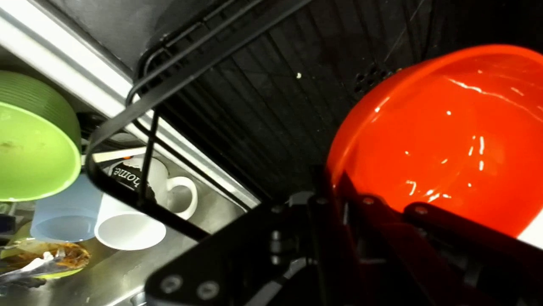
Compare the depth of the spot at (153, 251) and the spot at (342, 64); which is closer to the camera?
The spot at (342, 64)
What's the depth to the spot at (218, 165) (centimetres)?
25.3 cm
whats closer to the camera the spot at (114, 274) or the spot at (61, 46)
The spot at (61, 46)
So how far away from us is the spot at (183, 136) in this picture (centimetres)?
22.3 cm
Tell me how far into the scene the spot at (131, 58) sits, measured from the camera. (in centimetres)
23.0 cm
